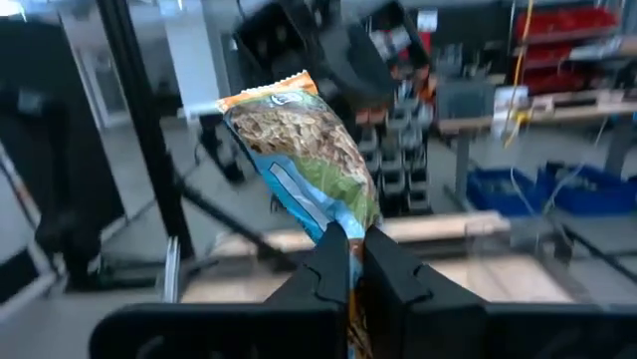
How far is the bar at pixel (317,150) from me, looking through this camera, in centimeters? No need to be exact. 11 cm
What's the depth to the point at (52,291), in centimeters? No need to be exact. 211 cm
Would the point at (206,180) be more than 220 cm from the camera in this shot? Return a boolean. true
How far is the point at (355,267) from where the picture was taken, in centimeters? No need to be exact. 9 cm
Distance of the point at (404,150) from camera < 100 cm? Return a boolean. false
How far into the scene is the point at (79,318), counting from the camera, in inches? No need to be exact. 73 in
